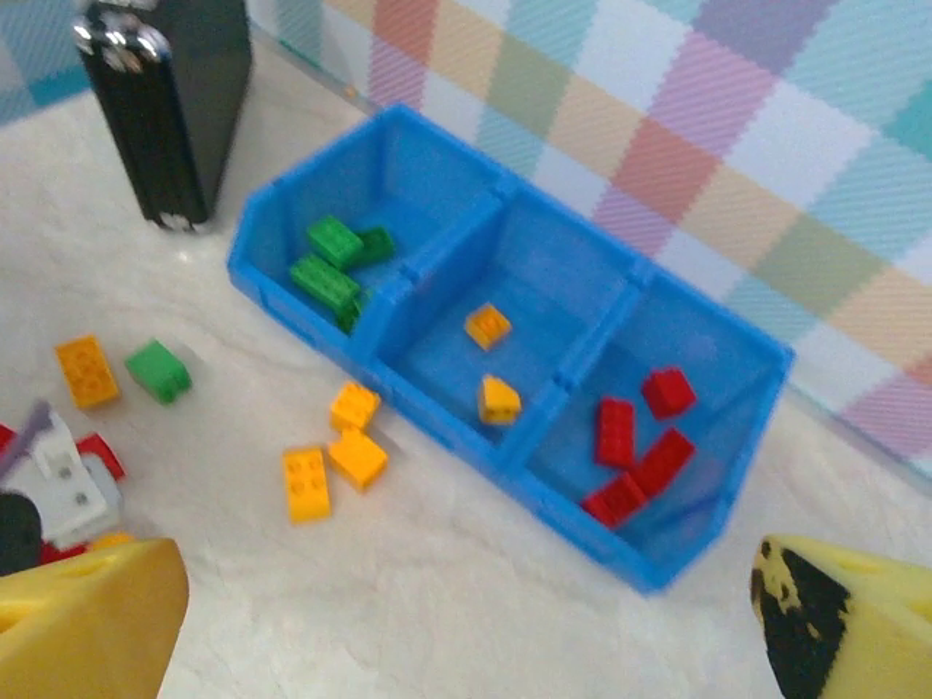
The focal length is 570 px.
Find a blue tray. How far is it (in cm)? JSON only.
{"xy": [600, 316], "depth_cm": 48.4}
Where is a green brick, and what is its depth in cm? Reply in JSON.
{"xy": [153, 367], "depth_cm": 47.4}
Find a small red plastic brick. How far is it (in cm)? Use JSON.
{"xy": [667, 393], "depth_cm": 55.2}
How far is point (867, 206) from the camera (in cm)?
49.3
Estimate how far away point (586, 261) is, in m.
0.561
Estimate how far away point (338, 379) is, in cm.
53.5
